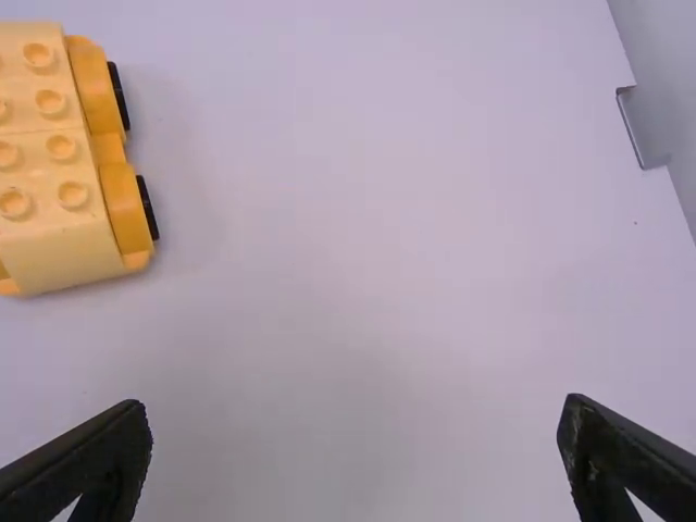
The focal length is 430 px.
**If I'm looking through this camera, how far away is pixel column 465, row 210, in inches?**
9.7

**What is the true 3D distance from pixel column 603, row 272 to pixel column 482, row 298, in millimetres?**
102

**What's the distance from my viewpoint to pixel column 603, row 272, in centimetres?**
28.0

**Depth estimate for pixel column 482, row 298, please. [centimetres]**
24.0

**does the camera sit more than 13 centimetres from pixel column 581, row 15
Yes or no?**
yes

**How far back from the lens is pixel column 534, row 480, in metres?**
0.234

